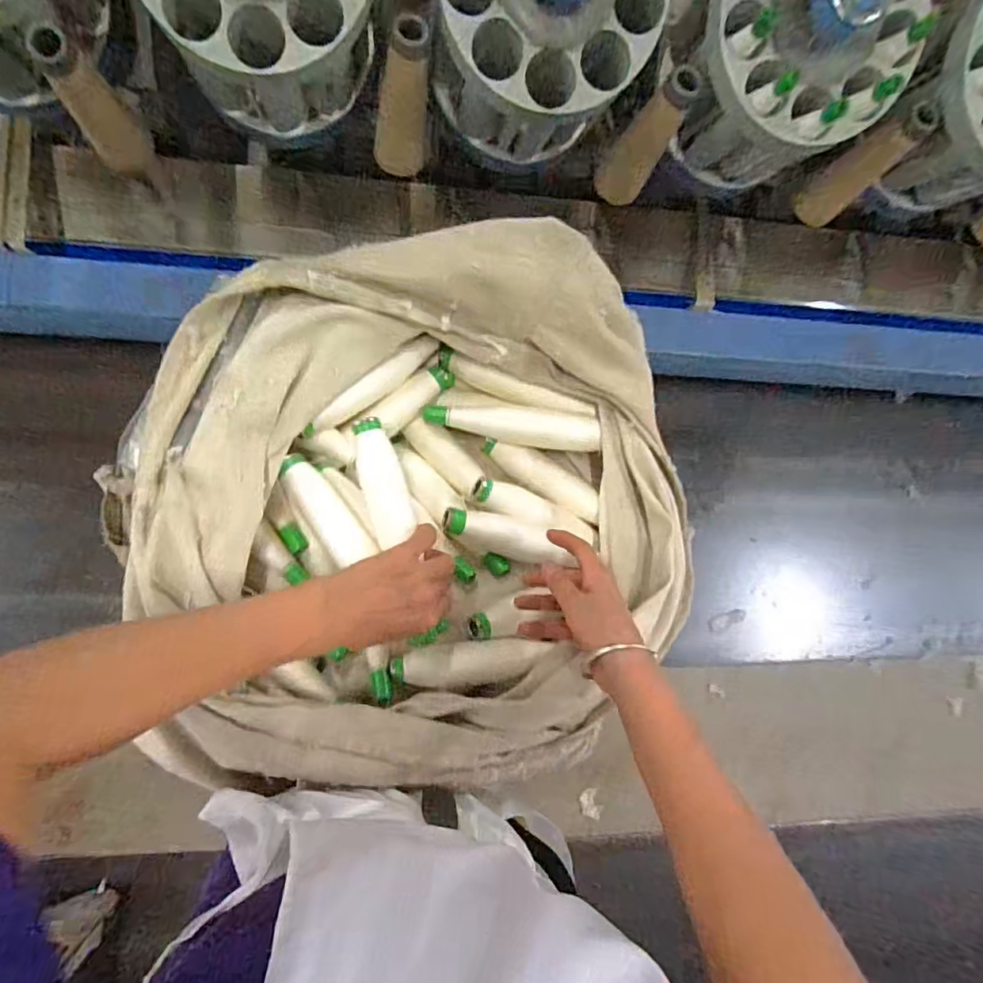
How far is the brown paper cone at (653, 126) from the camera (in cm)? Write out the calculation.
Endpoints: (692, 66), (603, 201)
Real span ≈ 19.7 cm
Span in the image = √((692 - 603)² + (201 - 66)²) = 162 px
Focal length ≈ 550 px
Distance from the camera = focal length × real span / span in the image = 550 × 19.7 / 162 = 66.9 cm
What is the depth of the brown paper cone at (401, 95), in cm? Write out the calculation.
Endpoints: (410, 13), (399, 179)
Real span ≈ 19.1 cm
Span in the image = √((410 - 399)² + (179 - 13)²) = 166 px
Distance from the camera = focal length × real span / span in the image = 550 × 19.1 / 166 = 63.3 cm
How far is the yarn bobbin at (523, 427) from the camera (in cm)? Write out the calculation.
Endpoints: (424, 411), (601, 439)
Real span ≈ 17.8 cm
Span in the image = √((601 - 424)² + (439 - 411)²) = 179 px
Distance from the camera = focal length × real span / span in the image = 550 × 17.8 / 179 = 54.7 cm
